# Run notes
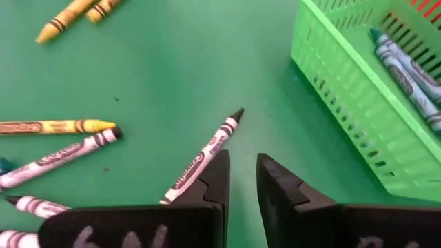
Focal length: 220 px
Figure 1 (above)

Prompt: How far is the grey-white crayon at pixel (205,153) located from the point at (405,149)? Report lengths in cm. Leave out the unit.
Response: 11.3

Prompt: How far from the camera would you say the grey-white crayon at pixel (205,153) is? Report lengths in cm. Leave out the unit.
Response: 14.8

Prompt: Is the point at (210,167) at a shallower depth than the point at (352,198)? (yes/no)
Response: yes

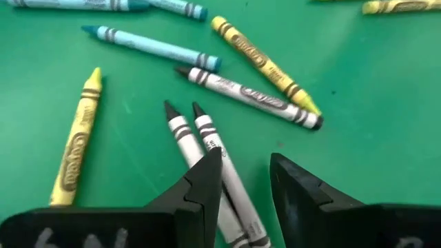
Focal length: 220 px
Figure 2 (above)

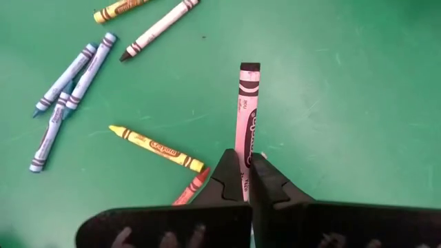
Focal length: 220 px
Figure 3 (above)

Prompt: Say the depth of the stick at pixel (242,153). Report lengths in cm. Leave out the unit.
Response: 9.9

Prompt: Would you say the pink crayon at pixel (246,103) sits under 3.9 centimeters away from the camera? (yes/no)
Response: no

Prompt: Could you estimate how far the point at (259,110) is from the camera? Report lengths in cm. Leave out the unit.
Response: 19.5

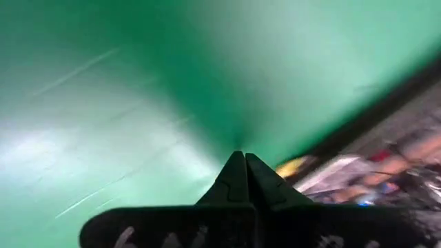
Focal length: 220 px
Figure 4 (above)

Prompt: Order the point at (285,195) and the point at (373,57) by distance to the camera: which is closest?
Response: point at (285,195)

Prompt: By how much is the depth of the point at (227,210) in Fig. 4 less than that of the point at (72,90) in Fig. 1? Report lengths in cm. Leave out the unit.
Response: 12.8

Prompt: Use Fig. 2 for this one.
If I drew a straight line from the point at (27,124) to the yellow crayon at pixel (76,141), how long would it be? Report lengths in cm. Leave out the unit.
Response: 3.5

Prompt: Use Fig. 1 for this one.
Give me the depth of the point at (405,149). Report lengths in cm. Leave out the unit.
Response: 11.8

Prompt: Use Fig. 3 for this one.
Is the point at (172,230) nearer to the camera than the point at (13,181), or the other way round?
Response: point at (172,230)

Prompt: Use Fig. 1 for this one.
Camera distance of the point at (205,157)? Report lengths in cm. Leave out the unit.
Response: 14.7

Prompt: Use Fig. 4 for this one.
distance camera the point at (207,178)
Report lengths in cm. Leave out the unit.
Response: 14.0

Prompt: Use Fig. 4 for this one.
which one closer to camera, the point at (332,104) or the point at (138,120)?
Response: point at (138,120)

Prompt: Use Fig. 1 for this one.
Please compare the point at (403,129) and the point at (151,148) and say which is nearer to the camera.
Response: point at (403,129)

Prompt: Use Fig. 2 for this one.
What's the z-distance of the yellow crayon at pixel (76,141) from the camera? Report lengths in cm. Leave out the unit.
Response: 11.2

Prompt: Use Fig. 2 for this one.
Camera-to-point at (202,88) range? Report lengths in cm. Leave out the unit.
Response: 13.5

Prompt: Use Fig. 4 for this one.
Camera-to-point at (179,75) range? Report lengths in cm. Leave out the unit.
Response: 8.4

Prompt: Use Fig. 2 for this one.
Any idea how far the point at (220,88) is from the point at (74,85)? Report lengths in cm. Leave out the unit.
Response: 8.7

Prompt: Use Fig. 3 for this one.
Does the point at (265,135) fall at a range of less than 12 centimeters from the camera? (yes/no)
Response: no

